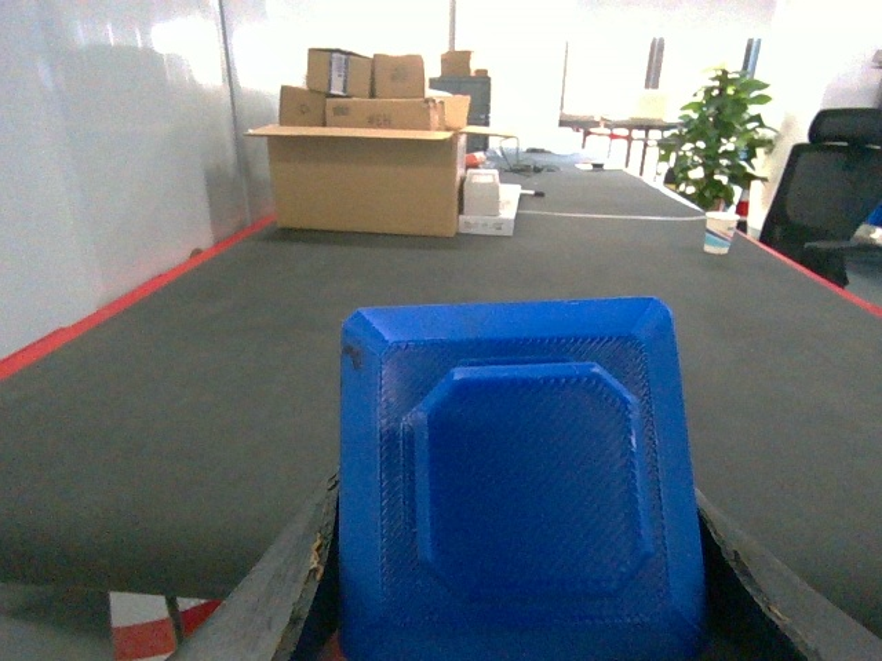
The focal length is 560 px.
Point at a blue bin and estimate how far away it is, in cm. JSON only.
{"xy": [518, 515], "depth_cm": 6.9}
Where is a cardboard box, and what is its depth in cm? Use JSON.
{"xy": [338, 72], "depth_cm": 131.8}
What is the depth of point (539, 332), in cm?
7.2
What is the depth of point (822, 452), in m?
0.578
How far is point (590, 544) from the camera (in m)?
0.069
